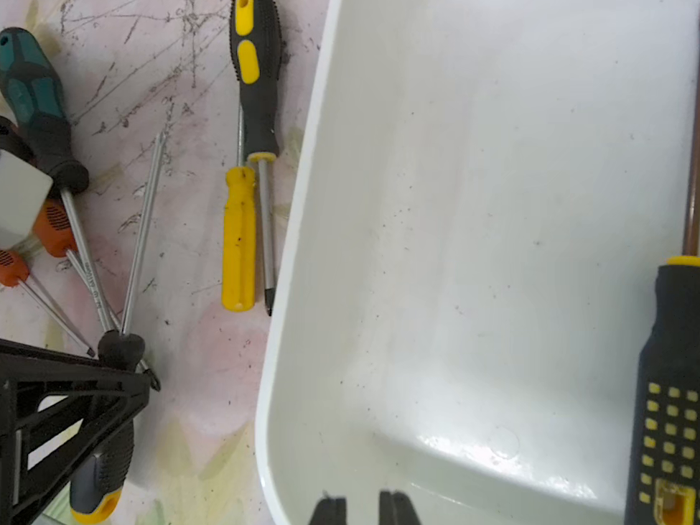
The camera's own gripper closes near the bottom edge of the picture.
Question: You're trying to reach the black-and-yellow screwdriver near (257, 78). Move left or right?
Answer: Going by the photo, left.

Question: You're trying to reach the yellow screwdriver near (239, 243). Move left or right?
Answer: Going by the photo, left.

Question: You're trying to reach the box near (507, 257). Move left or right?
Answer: Going by the photo, right.

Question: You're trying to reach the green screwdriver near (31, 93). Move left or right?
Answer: Going by the photo, left.

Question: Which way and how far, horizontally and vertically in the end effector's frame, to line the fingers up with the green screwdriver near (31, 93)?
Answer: In the end effector's frame, pointing the fingers straight at the green screwdriver near (31, 93) calls for a shift of 7.8 inches to the left and 1.4 inches up.

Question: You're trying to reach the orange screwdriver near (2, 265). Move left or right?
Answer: Going by the photo, left.

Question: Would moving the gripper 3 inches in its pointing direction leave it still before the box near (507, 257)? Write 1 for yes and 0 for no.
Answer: 1

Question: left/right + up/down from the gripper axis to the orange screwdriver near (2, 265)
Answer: Move 8.8 inches to the left and 2.2 inches down.

